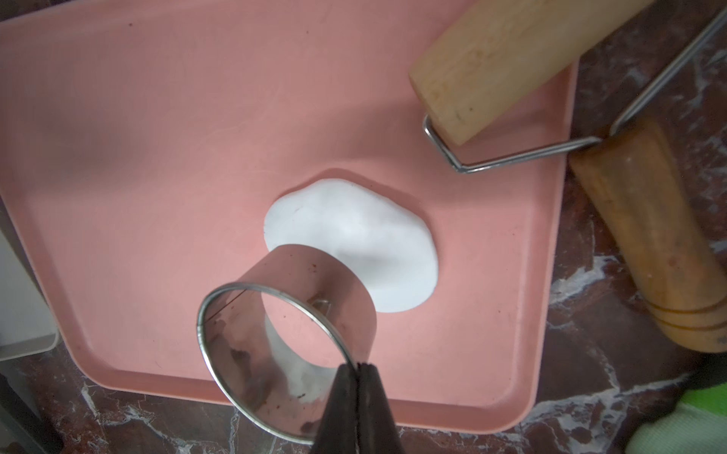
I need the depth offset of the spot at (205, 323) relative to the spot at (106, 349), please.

About -0.137 meters.

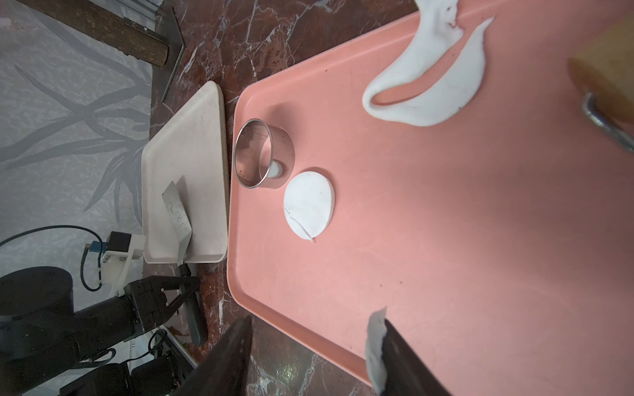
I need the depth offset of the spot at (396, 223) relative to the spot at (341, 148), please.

About -0.034 meters.

